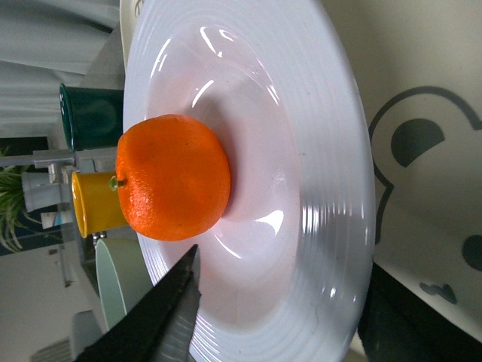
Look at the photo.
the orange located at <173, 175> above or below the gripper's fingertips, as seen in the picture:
above
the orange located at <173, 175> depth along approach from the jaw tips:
5.9 centimetres
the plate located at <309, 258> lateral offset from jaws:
right 1.4 centimetres
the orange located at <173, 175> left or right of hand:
left
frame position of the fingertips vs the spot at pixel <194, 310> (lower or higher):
higher
